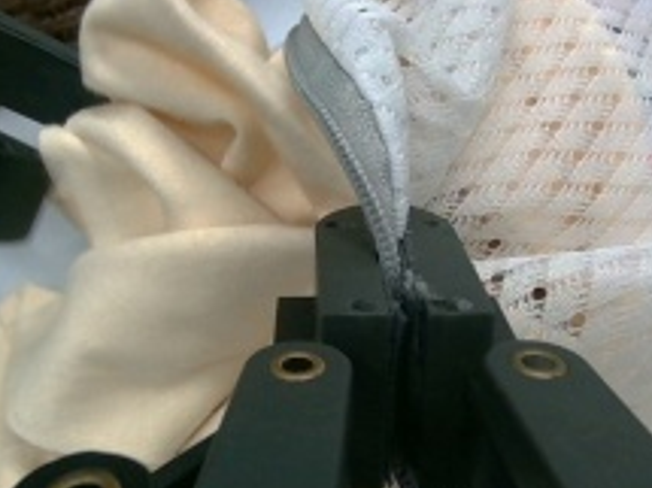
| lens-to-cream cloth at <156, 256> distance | 12.8 cm |
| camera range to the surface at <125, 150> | 13.6 cm |
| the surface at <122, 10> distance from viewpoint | 13.5 cm |
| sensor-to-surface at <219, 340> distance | 14.0 cm |
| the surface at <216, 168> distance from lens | 13.8 cm |
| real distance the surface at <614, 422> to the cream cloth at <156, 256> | 9.0 cm |
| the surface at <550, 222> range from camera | 16.2 cm |
